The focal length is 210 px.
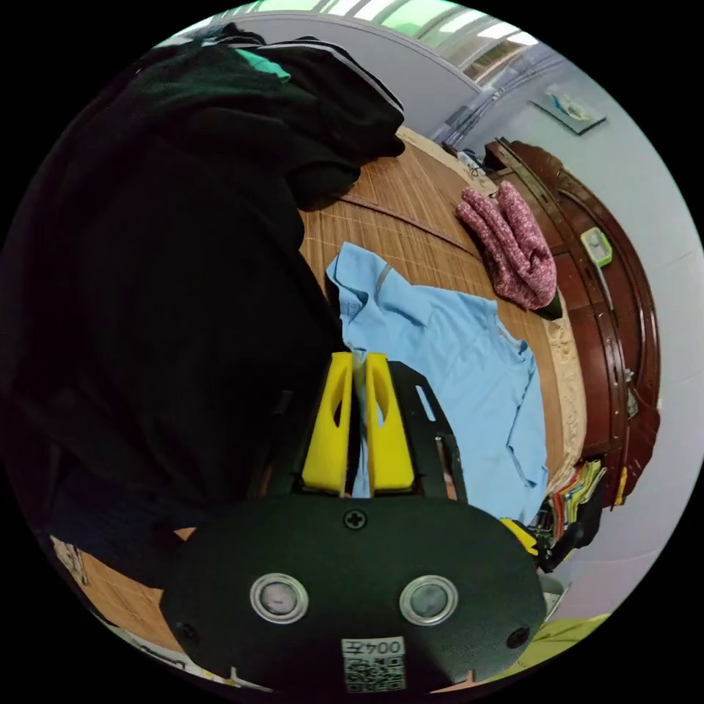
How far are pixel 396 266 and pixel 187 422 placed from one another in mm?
319

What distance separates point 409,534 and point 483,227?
613 millimetres

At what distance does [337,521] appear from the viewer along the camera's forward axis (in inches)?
1.78

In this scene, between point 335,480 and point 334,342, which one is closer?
point 335,480

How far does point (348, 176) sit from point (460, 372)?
0.369 metres

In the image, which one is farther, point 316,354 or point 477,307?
point 477,307

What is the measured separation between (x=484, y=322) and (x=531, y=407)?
273mm

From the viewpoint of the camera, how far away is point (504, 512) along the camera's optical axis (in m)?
0.295

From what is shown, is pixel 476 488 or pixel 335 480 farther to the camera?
pixel 476 488

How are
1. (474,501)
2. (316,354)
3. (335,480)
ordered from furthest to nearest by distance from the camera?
(474,501) → (316,354) → (335,480)

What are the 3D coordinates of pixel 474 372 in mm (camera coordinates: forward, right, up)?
(323, 206, -23)

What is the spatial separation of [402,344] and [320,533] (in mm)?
206

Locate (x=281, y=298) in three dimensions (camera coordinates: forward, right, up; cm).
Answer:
(13.7, -5.2, 4.3)

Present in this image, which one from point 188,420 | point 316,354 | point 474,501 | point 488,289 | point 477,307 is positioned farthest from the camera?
point 488,289

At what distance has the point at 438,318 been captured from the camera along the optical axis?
0.301 m

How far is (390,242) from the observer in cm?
30.6

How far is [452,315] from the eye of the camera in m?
0.320

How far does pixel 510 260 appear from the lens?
375 millimetres

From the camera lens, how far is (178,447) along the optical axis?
3.92 inches

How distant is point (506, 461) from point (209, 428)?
0.489 m

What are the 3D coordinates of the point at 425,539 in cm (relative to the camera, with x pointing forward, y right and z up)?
(4.0, 1.9, -4.8)

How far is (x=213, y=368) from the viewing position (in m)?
0.116

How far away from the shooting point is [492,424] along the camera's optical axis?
0.322m
